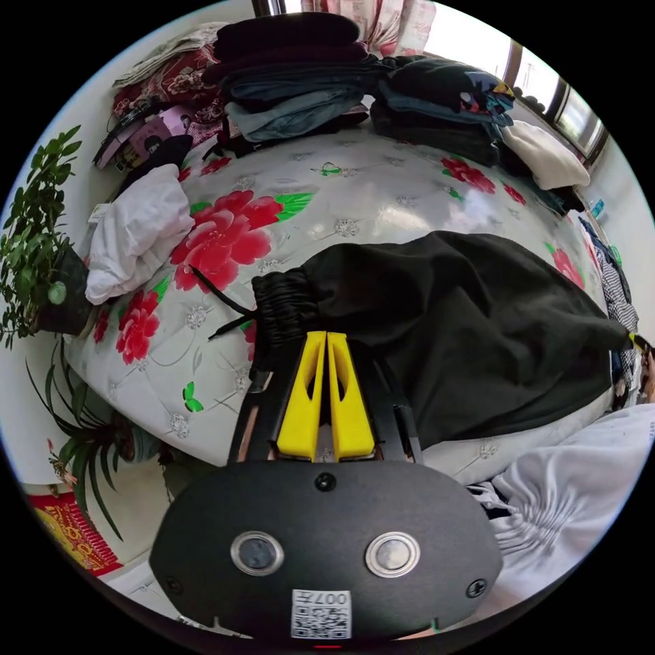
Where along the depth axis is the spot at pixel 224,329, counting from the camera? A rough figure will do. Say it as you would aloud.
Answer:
two hundred two millimetres
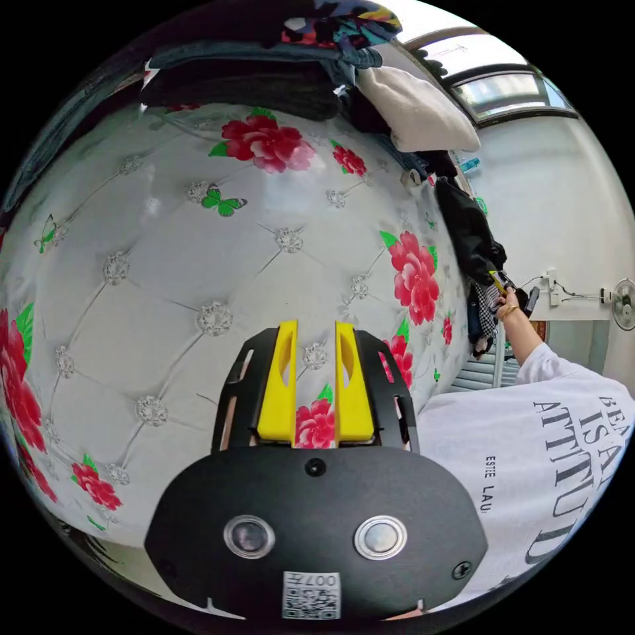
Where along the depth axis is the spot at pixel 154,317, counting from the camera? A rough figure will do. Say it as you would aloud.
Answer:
one hundred twenty-eight millimetres
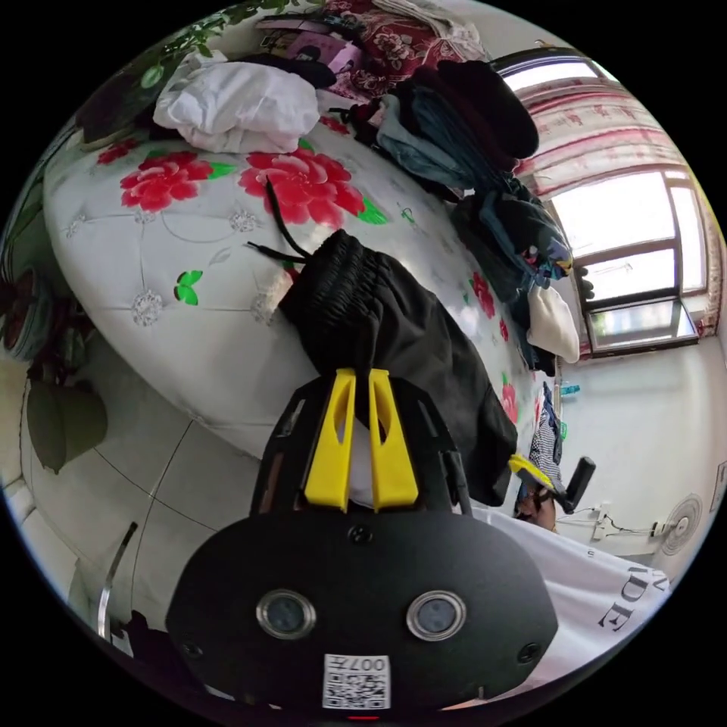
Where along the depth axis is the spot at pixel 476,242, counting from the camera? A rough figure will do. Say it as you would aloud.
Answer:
five hundred eleven millimetres
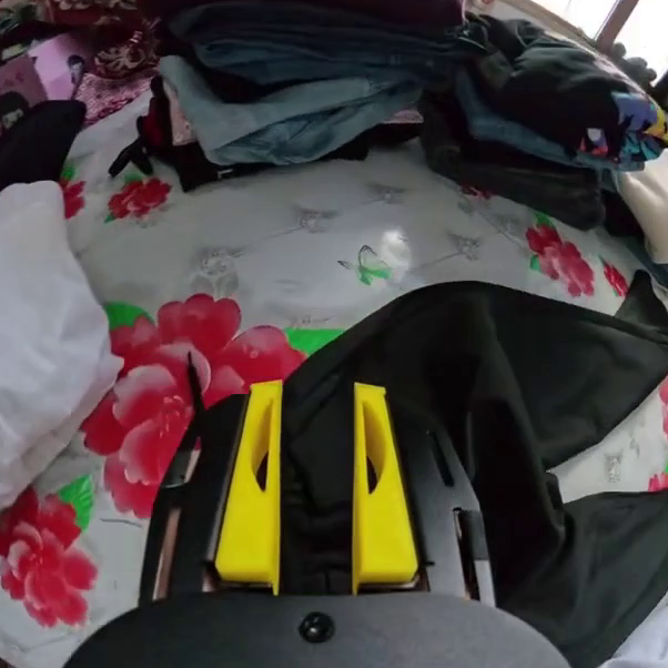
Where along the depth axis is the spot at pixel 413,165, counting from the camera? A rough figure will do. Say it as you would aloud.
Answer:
four hundred twenty-six millimetres
